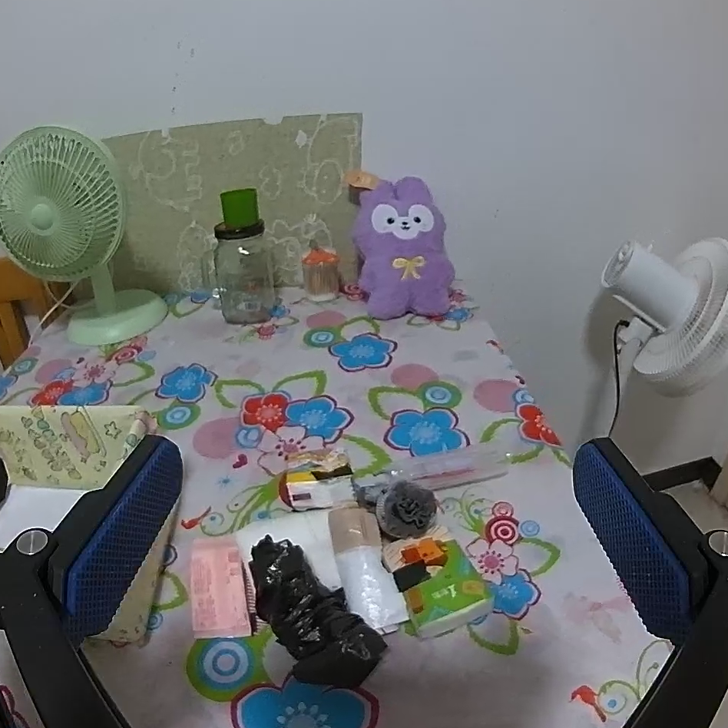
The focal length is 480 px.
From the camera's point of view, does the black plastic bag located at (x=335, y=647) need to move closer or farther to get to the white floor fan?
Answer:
farther
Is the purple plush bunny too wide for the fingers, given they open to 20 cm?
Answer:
no
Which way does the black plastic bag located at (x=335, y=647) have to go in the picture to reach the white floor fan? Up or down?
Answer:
up
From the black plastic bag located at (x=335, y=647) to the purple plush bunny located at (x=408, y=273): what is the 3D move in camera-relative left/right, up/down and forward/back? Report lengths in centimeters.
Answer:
right 7 cm, up 23 cm and forward 45 cm
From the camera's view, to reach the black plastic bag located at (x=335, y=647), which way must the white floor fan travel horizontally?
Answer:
left
